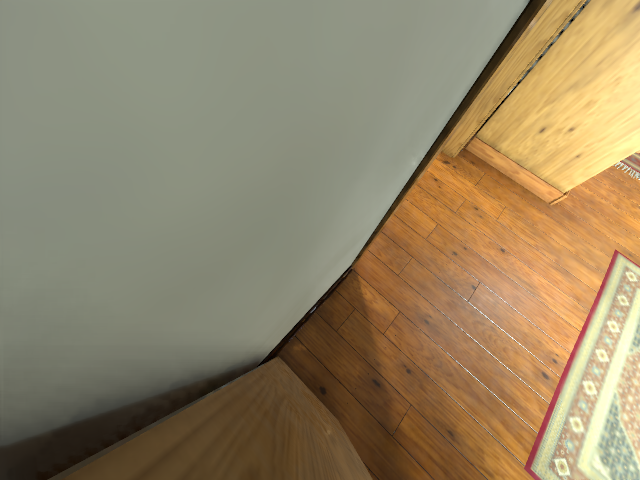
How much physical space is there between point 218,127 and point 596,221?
214.7 centimetres

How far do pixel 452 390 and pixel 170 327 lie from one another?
3.971 ft

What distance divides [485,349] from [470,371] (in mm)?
127

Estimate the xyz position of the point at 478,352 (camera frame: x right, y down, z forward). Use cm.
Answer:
(69.7, 49.5, 106.3)

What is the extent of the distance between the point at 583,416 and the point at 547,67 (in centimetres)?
151.5

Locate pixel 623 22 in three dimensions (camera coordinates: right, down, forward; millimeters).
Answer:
(1122, -804, 893)

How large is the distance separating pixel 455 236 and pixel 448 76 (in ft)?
4.112

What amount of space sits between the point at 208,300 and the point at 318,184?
0.095 m

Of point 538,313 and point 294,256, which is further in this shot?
point 538,313

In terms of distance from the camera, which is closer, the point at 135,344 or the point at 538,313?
the point at 135,344

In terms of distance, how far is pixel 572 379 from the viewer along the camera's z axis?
104.9cm

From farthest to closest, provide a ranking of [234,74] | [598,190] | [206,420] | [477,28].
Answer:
1. [598,190]
2. [477,28]
3. [206,420]
4. [234,74]

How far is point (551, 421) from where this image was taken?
3.202 ft

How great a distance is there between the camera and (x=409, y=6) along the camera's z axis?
0.096m

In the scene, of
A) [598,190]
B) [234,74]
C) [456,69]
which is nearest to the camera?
[234,74]

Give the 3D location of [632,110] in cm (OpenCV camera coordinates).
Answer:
(131.0, -54.3, 101.2)

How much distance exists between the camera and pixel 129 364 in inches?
4.71

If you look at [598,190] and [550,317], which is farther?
[598,190]

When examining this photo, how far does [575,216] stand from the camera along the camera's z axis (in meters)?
1.426

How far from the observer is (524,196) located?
1452mm

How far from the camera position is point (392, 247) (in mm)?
1231

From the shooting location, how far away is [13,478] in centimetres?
10.9

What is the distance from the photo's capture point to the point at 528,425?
3.176 ft
